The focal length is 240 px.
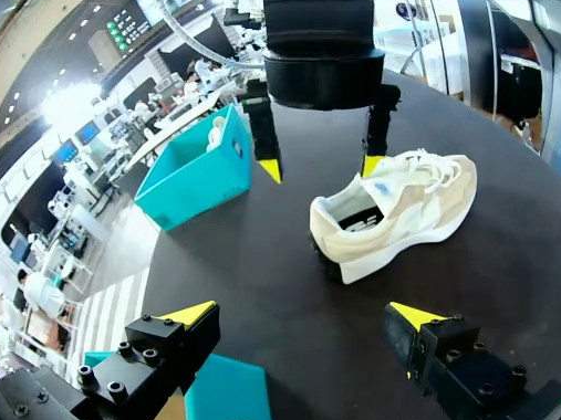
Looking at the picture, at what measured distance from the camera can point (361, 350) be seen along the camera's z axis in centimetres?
23.6

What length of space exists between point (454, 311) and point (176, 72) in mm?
6928

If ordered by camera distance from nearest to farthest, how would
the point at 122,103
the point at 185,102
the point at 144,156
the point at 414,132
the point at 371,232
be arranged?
1. the point at 371,232
2. the point at 414,132
3. the point at 144,156
4. the point at 185,102
5. the point at 122,103

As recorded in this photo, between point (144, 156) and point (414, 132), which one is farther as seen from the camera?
point (144, 156)

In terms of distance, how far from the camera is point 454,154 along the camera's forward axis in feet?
1.197

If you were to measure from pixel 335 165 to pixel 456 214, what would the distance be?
0.286 m

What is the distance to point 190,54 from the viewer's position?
5006 mm

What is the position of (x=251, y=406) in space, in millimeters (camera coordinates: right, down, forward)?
(-41, 228, 201)

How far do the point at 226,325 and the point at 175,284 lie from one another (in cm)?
19.0

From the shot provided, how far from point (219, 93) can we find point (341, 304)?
257.8cm

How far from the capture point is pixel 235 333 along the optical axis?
0.328 metres

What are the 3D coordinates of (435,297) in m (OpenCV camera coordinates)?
(0.194, 0.111, 0.233)

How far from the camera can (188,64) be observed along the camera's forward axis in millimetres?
5145

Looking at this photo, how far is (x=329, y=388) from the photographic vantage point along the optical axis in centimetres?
21.9

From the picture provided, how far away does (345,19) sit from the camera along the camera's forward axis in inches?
4.11

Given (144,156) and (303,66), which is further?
(144,156)

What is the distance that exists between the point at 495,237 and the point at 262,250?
0.393 meters

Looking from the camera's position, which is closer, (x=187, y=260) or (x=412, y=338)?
(x=412, y=338)

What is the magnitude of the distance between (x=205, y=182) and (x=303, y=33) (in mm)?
474

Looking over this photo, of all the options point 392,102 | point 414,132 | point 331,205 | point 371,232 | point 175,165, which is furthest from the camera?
point 175,165

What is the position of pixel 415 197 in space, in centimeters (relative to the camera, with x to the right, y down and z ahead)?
(15.6, -1.6, 24.0)

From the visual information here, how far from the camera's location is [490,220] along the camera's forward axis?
250 millimetres

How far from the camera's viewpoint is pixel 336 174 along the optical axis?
1.556 feet
